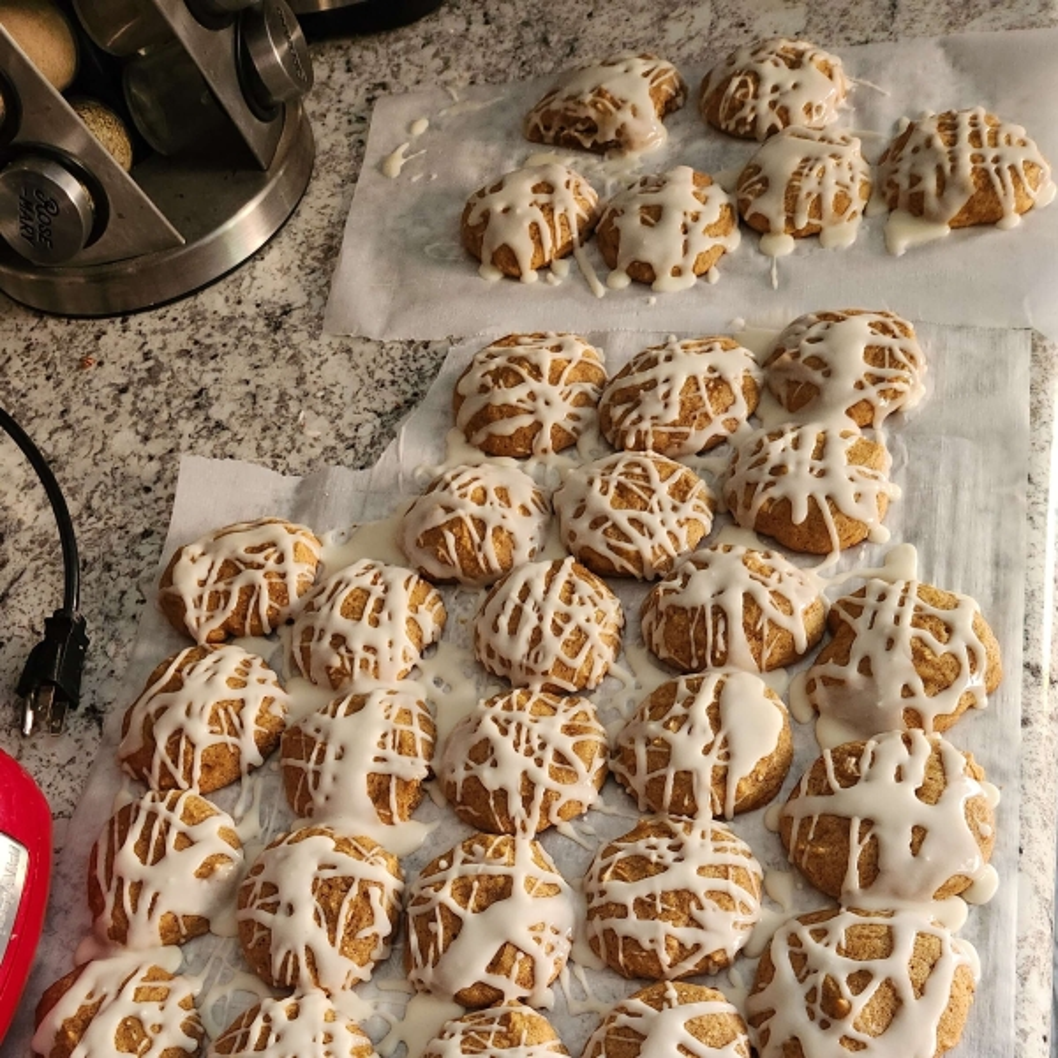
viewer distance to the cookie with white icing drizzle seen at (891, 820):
64.1 cm.
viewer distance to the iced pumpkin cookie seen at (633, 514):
72.9 cm.
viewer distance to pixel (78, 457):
81.6 cm.
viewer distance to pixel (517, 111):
90.5 cm.
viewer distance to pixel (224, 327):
85.1 cm.
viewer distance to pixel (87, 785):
72.1 cm.
